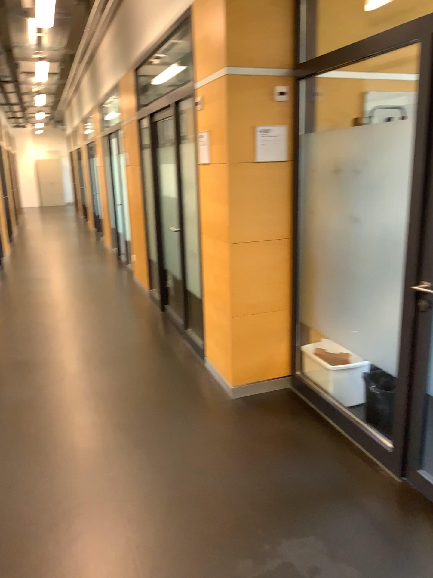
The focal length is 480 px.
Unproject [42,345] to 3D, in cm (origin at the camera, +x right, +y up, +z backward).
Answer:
(-156, -57, -435)

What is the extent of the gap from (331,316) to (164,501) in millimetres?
1444

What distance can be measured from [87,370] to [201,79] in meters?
2.32

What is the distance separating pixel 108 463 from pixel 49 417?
2.30 ft

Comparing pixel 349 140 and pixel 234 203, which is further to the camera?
pixel 234 203

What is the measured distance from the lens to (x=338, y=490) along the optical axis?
7.79ft

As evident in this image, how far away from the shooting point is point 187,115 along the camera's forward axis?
3734mm

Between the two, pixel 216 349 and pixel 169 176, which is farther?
pixel 169 176

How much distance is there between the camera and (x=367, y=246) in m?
2.51

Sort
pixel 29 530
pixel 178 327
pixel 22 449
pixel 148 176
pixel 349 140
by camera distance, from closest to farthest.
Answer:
pixel 29 530 < pixel 349 140 < pixel 22 449 < pixel 178 327 < pixel 148 176

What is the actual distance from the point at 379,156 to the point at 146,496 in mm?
2021

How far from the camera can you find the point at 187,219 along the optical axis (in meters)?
3.65

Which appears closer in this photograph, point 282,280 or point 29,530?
point 29,530

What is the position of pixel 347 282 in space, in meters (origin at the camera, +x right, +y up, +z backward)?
(0.75, 0.00, -2.75)

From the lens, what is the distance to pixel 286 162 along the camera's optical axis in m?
3.00

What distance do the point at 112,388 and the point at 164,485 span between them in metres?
1.20

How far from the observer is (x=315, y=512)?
2.23 metres

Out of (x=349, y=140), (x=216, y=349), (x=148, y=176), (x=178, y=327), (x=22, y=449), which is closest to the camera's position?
(x=349, y=140)

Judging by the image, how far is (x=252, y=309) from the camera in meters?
3.27

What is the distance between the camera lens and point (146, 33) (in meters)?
4.14

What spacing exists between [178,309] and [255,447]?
5.49 feet

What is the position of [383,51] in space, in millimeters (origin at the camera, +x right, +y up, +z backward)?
(800, 1099, -2293)

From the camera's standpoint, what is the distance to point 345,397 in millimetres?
2904
